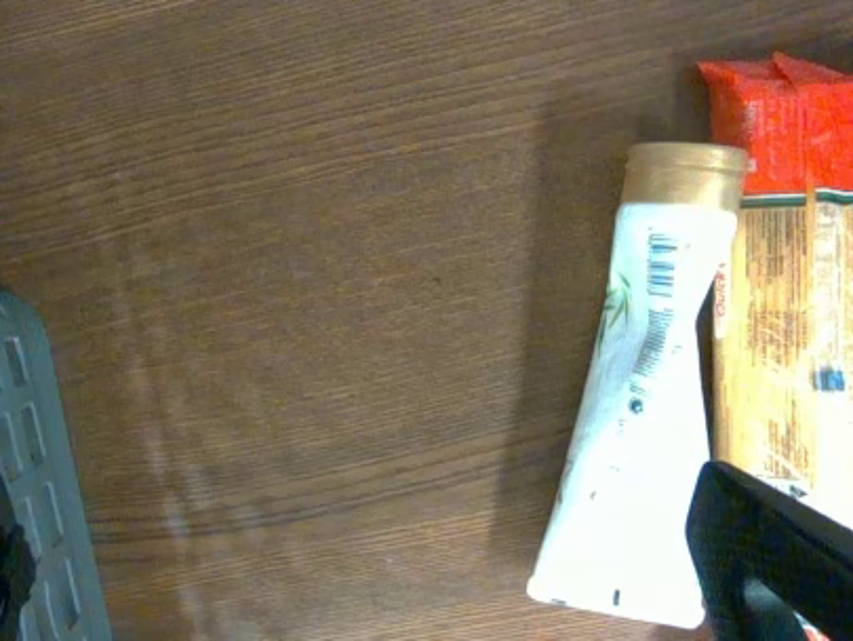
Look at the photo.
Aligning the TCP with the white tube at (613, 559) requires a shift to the right.
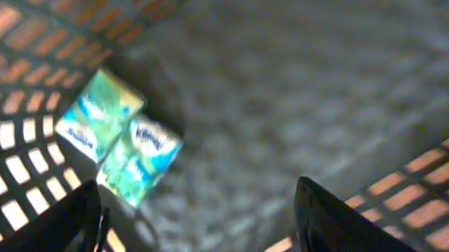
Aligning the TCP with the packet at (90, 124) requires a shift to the left.
